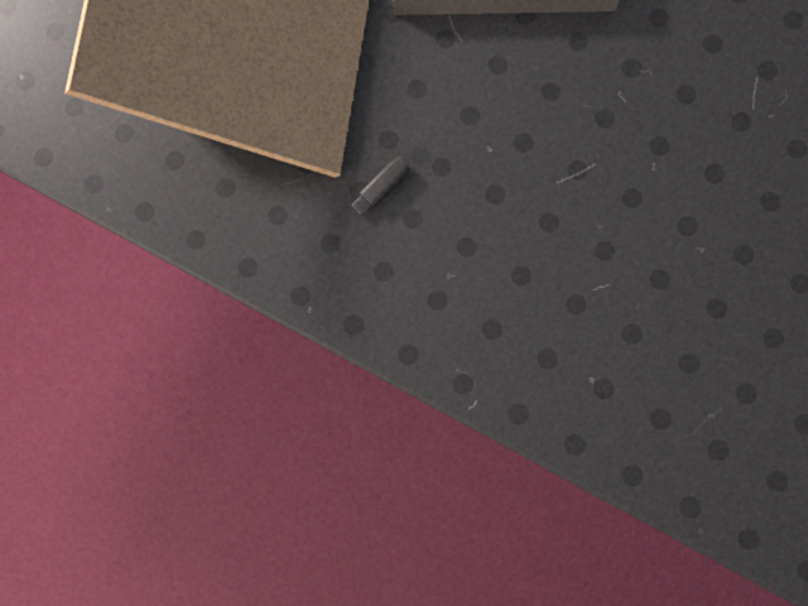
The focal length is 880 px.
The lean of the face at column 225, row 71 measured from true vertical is 56 degrees.
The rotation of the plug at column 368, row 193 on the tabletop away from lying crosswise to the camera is 46 degrees.
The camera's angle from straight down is 8 degrees.
